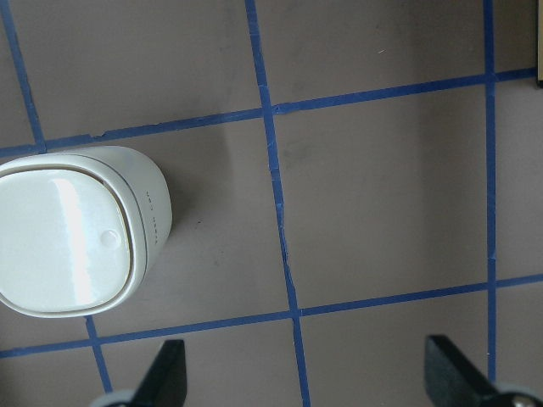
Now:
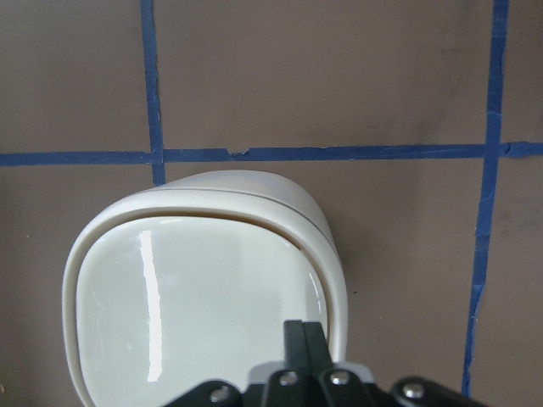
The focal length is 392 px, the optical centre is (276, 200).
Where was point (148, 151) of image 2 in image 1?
[33, 143]
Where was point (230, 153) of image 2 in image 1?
[92, 136]
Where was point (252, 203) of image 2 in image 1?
[66, 158]
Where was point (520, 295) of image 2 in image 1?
[308, 206]
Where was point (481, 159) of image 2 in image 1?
[262, 118]
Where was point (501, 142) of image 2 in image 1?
[272, 104]
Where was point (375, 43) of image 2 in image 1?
[175, 49]
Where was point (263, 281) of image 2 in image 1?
[80, 201]
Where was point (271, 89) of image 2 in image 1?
[111, 88]
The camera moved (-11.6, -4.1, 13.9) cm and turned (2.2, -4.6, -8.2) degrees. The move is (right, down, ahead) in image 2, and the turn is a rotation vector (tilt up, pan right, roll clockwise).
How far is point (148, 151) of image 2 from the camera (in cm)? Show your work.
Match in image 1: (33, 143)
Lens distortion: small
With the camera's turn undone = (33, 143) rotated by (-2.2, 4.6, 8.2) degrees = (85, 130)
Parallax in x = 85 - 148 = -63 px
Pixels from centre = 85 - 276 = -191 px
Depth = (focal length * move right - pixels from centre * move ahead) / parallax = (392 * (-11.6) - (-191) * 13.9) / (-63) = (-4547.2 - (-2654.9)) / (-63) = -1892.3 / (-63) = 30.0 cm
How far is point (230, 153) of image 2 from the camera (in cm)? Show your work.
Match in image 1: (92, 136)
Lens distortion: small
With the camera's turn undone = (92, 136) rotated by (-2.2, 4.6, 8.2) degrees = (139, 131)
Parallax in x = 139 - 230 = -91 px
Pixels from centre = 139 - 276 = -137 px
Depth = (focal length * move right - pixels from centre * move ahead) / parallax = (392 * (-11.6) - (-137) * 13.9) / (-91) = (-4547.2 - (-1904.3)) / (-91) = -2642.9 / (-91) = 29.0 cm
